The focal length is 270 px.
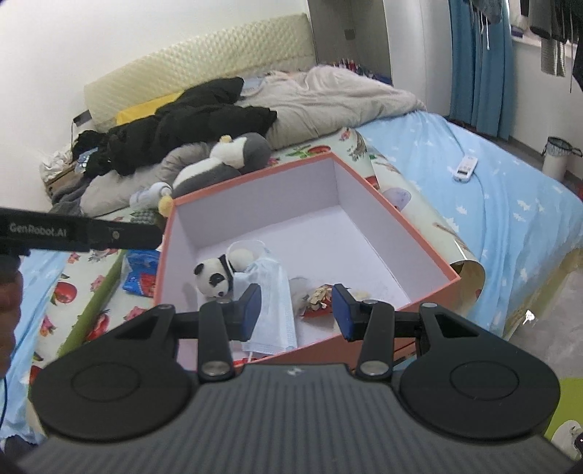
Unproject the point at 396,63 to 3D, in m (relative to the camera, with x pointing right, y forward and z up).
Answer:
(0.754, 1.673, 1.213)

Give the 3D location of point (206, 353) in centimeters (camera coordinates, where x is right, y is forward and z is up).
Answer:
(-2.3, 6.2, -3.3)

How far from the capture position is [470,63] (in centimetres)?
164.2

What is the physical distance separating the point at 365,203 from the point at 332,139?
19.00 inches

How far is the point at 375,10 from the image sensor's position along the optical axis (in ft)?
4.826

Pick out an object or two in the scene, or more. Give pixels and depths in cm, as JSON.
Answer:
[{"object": "headboard", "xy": [197, 62], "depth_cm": 163.0}]

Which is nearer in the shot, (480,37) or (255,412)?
(255,412)

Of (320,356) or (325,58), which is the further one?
(325,58)

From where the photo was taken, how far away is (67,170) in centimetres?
136.9

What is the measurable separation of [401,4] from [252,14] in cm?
113.6

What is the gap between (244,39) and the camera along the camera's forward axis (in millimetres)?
1632

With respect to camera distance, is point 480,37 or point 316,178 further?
point 480,37

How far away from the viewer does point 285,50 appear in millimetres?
1768

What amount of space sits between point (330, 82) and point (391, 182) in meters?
0.962

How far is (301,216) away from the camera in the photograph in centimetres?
53.5

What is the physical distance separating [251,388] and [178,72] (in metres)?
2.127

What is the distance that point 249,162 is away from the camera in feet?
2.028

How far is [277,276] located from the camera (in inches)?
13.71
